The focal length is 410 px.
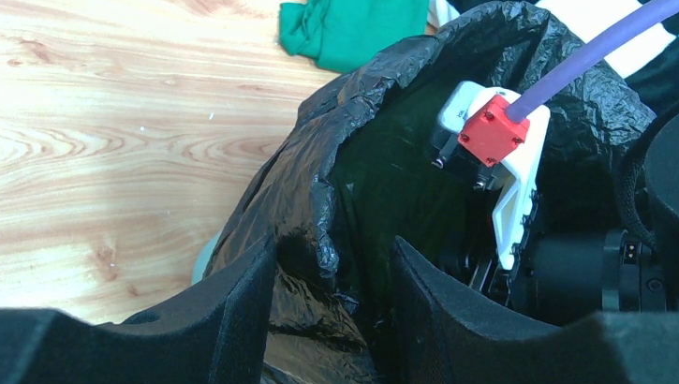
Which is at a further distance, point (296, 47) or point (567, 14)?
point (567, 14)

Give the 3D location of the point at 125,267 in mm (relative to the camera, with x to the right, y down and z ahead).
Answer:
(-170, 60, 316)

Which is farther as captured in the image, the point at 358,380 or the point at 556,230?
the point at 556,230

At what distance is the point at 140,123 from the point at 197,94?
62mm

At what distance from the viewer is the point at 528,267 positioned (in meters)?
0.193

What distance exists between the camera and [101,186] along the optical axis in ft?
1.055

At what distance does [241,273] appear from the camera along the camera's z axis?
10.2 centimetres

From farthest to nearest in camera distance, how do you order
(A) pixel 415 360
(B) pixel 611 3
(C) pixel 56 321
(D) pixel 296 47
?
(B) pixel 611 3 > (D) pixel 296 47 > (A) pixel 415 360 > (C) pixel 56 321

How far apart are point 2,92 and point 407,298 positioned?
35.4 cm

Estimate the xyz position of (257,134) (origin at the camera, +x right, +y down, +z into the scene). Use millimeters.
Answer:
(-84, -59, 411)

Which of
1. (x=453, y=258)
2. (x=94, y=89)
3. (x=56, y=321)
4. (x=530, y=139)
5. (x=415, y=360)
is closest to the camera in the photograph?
(x=56, y=321)

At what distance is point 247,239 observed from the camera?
15.4cm

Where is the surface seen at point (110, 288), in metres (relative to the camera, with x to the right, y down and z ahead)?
(-0.176, 0.075, 0.307)

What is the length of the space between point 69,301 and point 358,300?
0.271 meters

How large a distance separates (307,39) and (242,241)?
355 mm

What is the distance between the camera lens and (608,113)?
227 millimetres

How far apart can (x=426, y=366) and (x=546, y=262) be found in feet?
0.437

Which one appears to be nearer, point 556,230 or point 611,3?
point 556,230

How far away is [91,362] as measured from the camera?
4.0 cm

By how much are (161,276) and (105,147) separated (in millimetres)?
117

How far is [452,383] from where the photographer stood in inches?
2.59

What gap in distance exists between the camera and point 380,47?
1.609 feet

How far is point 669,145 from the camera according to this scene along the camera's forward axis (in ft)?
0.401
